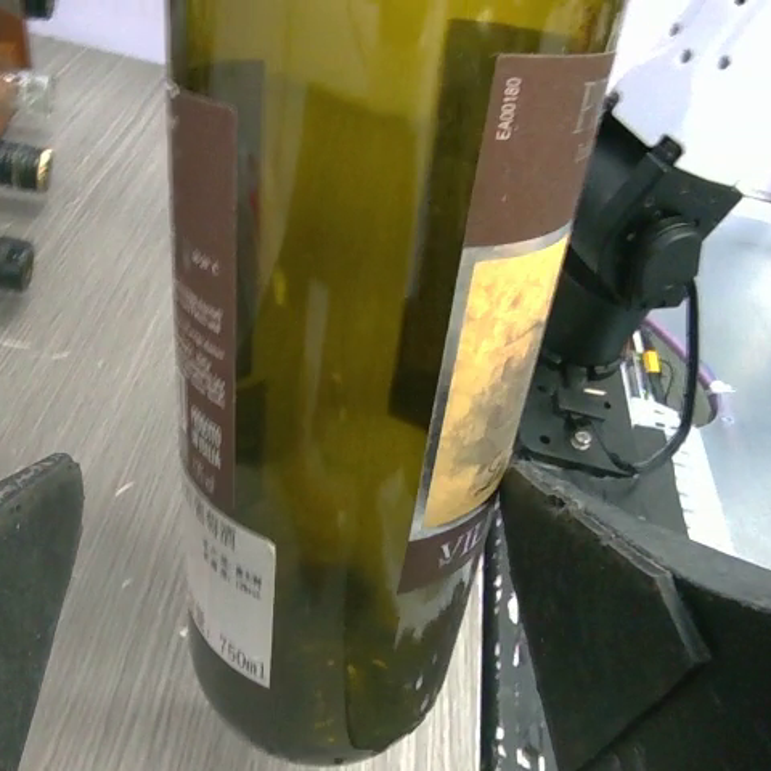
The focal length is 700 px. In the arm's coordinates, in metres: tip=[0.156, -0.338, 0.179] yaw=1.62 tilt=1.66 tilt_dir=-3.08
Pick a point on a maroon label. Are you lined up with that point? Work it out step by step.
Maroon label: pixel (199, 116)
Spot straight below the gripper: (290, 473)
Gap right in the image ≈ -0.022 m
Gap up in the image ≈ 0.006 m
Image right, in the arm's axes = (cos(yaw), sin(yaw)) = (cos(1.62), sin(1.62)) = (-0.049, 0.999)
Image up, in the arm's axes = (-sin(yaw), cos(yaw)) = (-0.999, -0.049)
Move = gap right * image right + gap up * image up = -0.022 * (-0.049, 0.999) + 0.006 * (-0.999, -0.049) = (-0.005, -0.022) m
New position = tip + move = (0.156, -0.338) + (-0.005, -0.022) = (0.151, -0.360) m
Length of the move = sqrt((-0.005)^2 + (-0.022)^2) = 0.023 m
Lined up (within 0.02 m)? 0.023 >= 0.02, so no
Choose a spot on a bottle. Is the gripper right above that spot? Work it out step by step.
Bottle: pixel (384, 121)
Spot straight below the gripper: (290, 473)
Gap right in the image ≈ 0.003 m
Gap up in the image ≈ -0.005 m, ignoring height (the point only appears above the landing spot because of the viewpoint)
Image right, in the arm's axes = (cos(yaw), sin(yaw)) = (cos(1.62), sin(1.62)) = (-0.049, 0.999)
Image up, in the arm's axes = (-sin(yaw), cos(yaw)) = (-0.999, -0.049)
Move = gap right * image right + gap up * image up = 0.003 * (-0.049, 0.999) + (-0.005) * (-0.999, -0.049) = (0.005, 0.003) m
New position = tip + move = (0.156, -0.338) + (0.005, 0.003) = (0.161, -0.335) m
Length of the move = sqrt(0.005^2 + 0.003^2) = 0.006 m
Lined up (within 0.02 m)? 0.006 < 0.02, so yes
